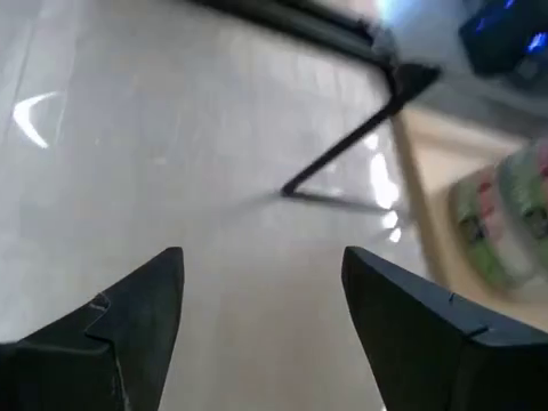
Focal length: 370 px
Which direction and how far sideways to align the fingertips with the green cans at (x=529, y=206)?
right by 5.1 inches
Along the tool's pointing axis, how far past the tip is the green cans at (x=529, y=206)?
2.7 inches
